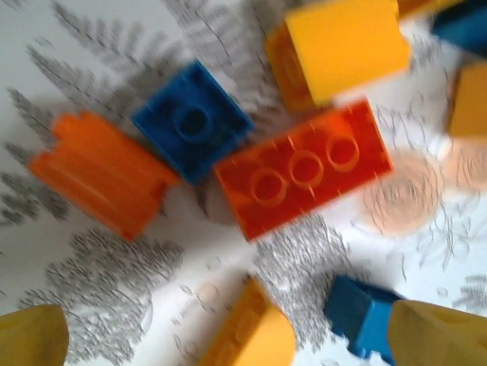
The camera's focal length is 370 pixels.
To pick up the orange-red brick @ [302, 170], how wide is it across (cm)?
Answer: 3.1 centimetres
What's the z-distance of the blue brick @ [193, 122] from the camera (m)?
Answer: 0.135 metres
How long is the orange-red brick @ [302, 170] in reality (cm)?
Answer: 6.3 centimetres
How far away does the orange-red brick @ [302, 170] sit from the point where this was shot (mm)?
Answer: 141 millimetres
